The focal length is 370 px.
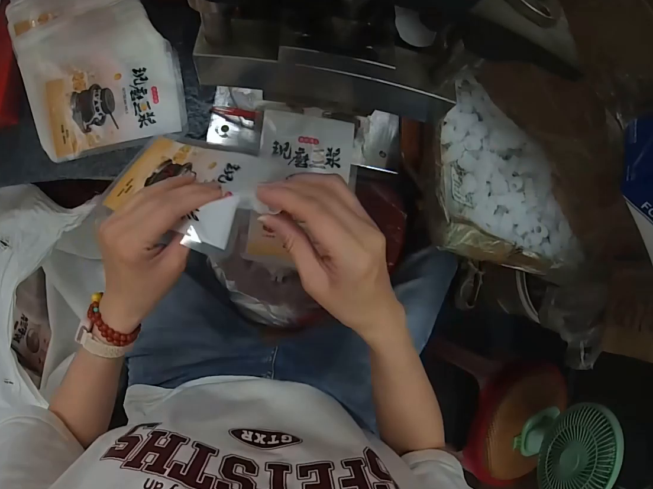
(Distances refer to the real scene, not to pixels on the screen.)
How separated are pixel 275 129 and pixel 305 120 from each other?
0.103ft

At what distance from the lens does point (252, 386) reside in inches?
14.25

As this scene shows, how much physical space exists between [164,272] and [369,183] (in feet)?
1.39

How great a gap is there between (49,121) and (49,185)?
2.976 feet

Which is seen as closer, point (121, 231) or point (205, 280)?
point (121, 231)

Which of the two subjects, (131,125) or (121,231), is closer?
(121,231)

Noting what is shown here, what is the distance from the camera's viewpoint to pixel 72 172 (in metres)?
0.33

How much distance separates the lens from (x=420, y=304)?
56.4cm

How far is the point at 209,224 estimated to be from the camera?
261 millimetres

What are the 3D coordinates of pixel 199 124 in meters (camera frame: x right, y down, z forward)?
(-0.134, -0.137, 0.372)

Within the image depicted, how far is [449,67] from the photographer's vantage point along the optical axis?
0.26m

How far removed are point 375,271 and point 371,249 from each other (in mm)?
15

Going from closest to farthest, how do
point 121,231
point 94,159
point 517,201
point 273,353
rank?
point 121,231 → point 94,159 → point 517,201 → point 273,353

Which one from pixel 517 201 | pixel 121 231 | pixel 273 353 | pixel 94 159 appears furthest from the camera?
pixel 273 353

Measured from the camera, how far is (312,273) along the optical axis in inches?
9.75

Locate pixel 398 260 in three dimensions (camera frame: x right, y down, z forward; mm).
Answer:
(123, 25, 610)

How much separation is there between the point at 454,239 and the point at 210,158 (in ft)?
0.82

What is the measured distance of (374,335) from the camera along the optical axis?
0.27m

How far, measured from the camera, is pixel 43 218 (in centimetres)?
37.1

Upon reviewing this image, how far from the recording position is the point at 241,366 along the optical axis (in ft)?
1.49

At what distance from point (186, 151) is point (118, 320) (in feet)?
0.56

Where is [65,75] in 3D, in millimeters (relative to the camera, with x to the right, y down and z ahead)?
(-272, -202, 297)

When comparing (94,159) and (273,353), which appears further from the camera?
(273,353)
